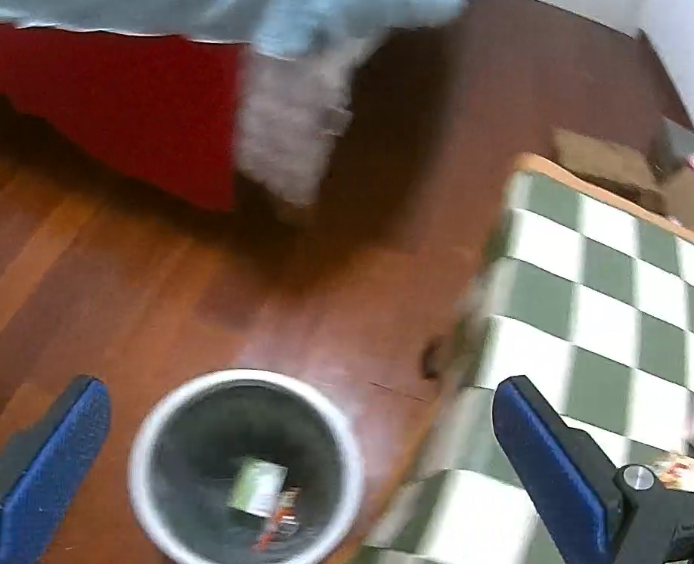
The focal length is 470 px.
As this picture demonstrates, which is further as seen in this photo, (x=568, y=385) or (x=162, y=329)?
(x=162, y=329)

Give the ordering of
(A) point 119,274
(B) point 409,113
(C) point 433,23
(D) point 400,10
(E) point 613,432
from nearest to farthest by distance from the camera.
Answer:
(E) point 613,432 < (D) point 400,10 < (C) point 433,23 < (A) point 119,274 < (B) point 409,113

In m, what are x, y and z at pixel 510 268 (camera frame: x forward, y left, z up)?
(0.431, -0.159, 0.011)

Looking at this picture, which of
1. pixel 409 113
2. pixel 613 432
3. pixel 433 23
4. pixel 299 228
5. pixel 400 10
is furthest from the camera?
pixel 409 113

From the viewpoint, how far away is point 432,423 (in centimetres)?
46.3

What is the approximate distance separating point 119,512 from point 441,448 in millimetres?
544

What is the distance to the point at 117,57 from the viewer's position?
668 mm

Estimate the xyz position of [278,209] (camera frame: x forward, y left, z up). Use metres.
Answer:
(0.940, 0.140, 0.148)

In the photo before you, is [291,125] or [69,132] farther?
[69,132]

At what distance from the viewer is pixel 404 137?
1171 millimetres

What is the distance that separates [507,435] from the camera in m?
0.11

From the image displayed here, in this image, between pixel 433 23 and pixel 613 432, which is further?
pixel 433 23

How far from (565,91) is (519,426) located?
1.70 meters

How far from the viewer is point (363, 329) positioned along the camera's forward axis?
2.778 feet

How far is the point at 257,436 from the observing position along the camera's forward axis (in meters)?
0.61

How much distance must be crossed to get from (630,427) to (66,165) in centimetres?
125.4

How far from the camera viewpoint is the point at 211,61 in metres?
0.63

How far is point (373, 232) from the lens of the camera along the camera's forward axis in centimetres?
97.8

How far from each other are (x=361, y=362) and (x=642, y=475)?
0.74m

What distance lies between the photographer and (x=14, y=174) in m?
0.98

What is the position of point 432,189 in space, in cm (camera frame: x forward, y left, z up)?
(107.1, -20.6, 21.6)

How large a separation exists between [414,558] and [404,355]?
0.54 meters

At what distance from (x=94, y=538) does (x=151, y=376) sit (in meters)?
0.31
